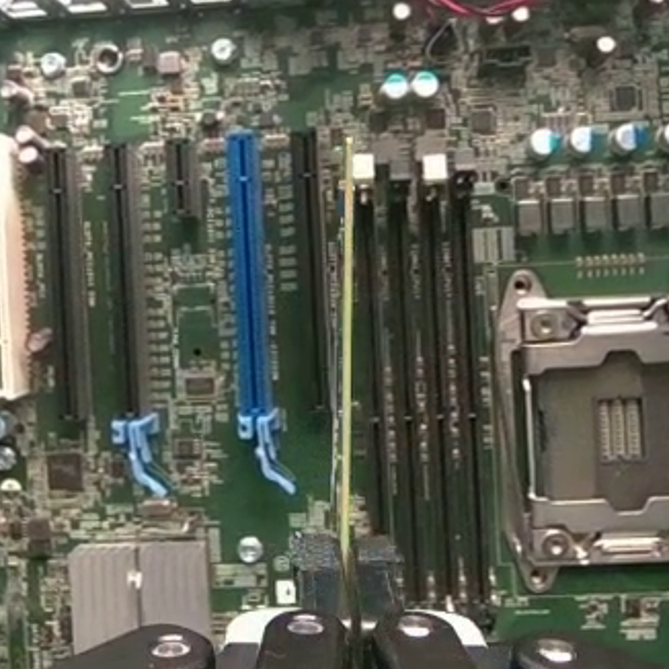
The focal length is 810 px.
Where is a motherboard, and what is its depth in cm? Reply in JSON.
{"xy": [626, 337], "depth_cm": 25.1}
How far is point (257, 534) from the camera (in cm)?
26.6
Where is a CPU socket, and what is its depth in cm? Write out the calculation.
Position in the image: (614, 415)
Opposite edges: (617, 299), (627, 563)
Span in pixels = sqrt((627 - 617)^2 + (563 - 299)^2) = 264 px
Real span ≈ 8.4 cm
Depth = focal length * real span / span in pixels = 810 * 8.4 / 264 = 25.8 cm
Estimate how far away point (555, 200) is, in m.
0.257
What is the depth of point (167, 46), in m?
0.270
